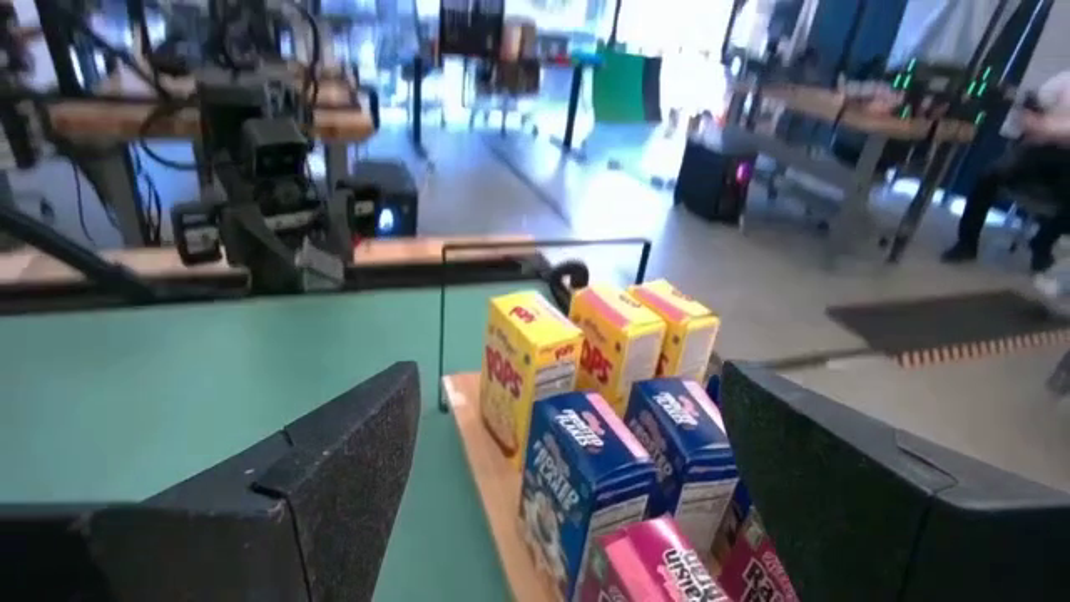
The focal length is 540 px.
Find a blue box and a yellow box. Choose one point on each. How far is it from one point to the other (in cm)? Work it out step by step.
Blue box: pixel (674, 420), depth ≈ 34.0 cm
Yellow box: pixel (532, 340), depth ≈ 39.7 cm
Difference in the image plane ≈ 10.0 cm
Depth difference = 39.7 - 34.0 = 5.7 cm
Straight-line distance = √(difference in the image plane² + depth difference²) = √(10.0² + 5.7²) = 11.5 cm
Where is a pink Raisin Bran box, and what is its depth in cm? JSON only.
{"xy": [644, 569], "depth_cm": 24.9}
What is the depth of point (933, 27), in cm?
323.6
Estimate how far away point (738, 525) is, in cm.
34.4
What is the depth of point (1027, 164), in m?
3.280
